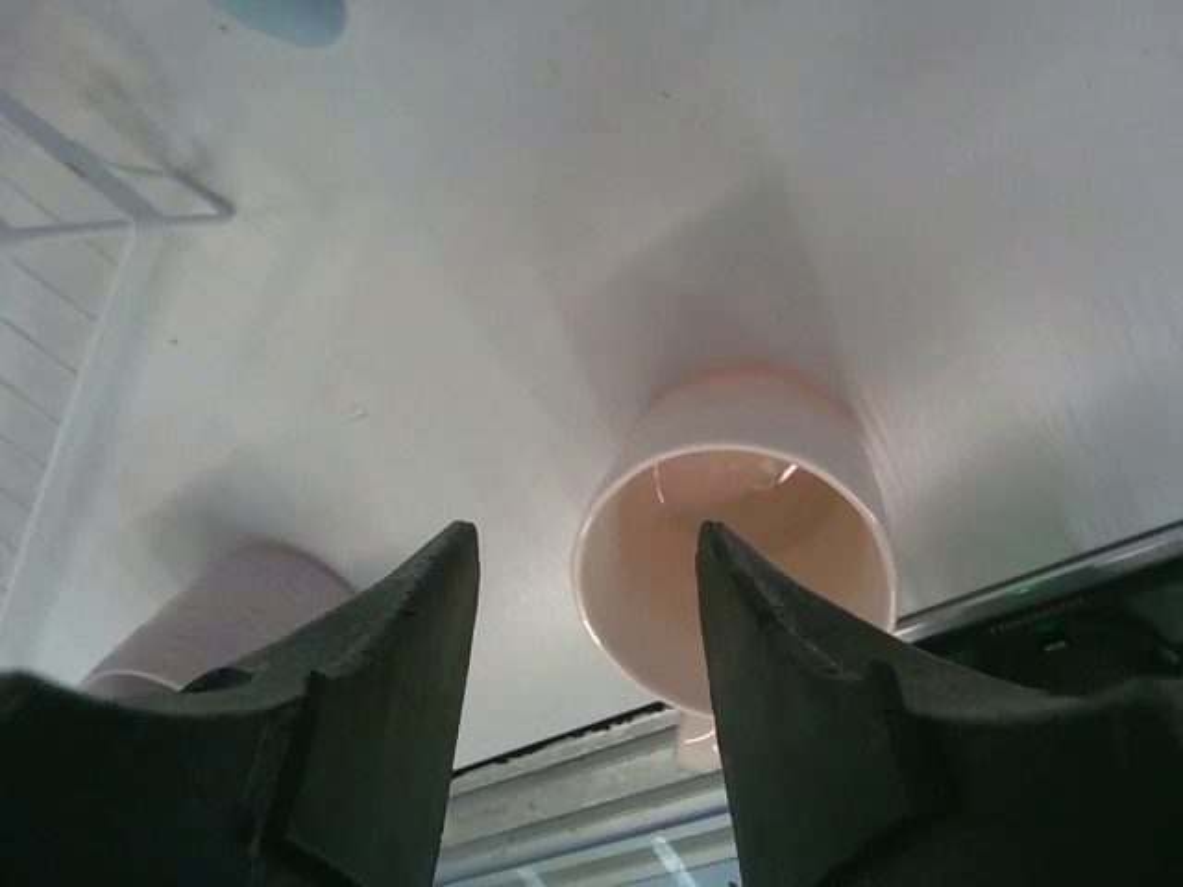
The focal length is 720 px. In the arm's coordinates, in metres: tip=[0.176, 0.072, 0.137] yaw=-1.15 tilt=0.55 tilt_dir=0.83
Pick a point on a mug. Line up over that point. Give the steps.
Mug: pixel (745, 448)
Where the gripper would land: (672, 360)
Offset right in the image ≈ 0.030 m
Offset up in the image ≈ 0.005 m, after correcting for the viewing angle (in raw pixels, the point is below the landing spot)
Image right, in the arm's axes = (cos(yaw), sin(yaw)) = (cos(-1.15), sin(-1.15)) = (0.408, -0.913)
Image up, in the arm's axes = (-sin(yaw), cos(yaw)) = (0.913, 0.408)
Move = offset right · image right + offset up · image up = 0.030 · (0.408, -0.913) + 0.005 · (0.913, 0.408) = (0.017, -0.025) m
New position = tip + move = (0.176, 0.072) + (0.017, -0.025) = (0.193, 0.047) m
Length of the move = √(0.017² + (-0.025)²) = 0.030 m
Lined up before moving (within 0.02 m)? 0.030 ≥ 0.02, so no
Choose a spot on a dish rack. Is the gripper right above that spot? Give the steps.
Dish rack: pixel (76, 207)
Where the gripper would land: (672, 360)
Offset right in the image ≈ -0.256 m
Offset up in the image ≈ 0.049 m
Image right, in the arm's axes = (cos(yaw), sin(yaw)) = (cos(-1.15), sin(-1.15)) = (0.408, -0.913)
Image up, in the arm's axes = (-sin(yaw), cos(yaw)) = (0.913, 0.408)
Move = offset right · image right + offset up · image up = -0.256 · (0.408, -0.913) + 0.049 · (0.913, 0.408) = (-0.060, 0.254) m
New position = tip + move = (0.176, 0.072) + (-0.060, 0.254) = (0.116, 0.326) m
Length of the move = √((-0.060)² + 0.254²) = 0.261 m
Lined up (within 0.02 m)? 0.261 ≥ 0.02, so no
